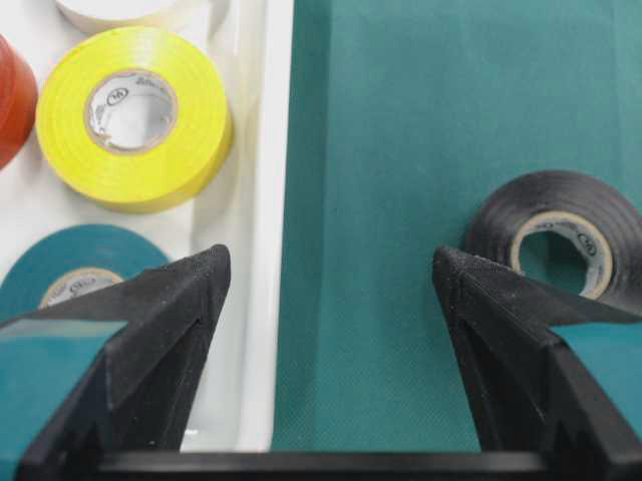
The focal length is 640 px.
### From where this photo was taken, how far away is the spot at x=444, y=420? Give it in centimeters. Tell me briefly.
Somewhere near 23.8 cm.

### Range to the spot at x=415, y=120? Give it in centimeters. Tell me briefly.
It's roughly 26.8 cm from the lens.

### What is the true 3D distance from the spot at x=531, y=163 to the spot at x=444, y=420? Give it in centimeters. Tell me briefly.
approx 10.9 cm

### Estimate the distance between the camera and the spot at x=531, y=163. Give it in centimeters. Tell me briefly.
The spot at x=531, y=163 sits about 26.2 cm away.

